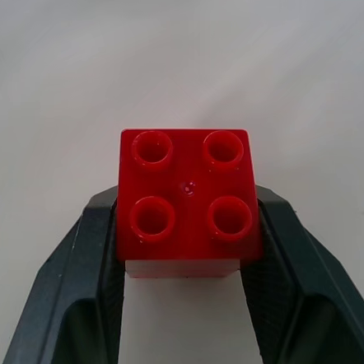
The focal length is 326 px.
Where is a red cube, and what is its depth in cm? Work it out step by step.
Position in the image: (189, 199)
Edge pixels: (116, 203), (257, 203)
Apparent size = 257 - 116 = 141 px
Real size ≈ 3.2 cm
Distance = focal length * real size / apparent size = 326 * 3.2 / 141 = 7.4 cm
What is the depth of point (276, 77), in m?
0.14
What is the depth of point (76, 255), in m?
0.06
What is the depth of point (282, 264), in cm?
6.2
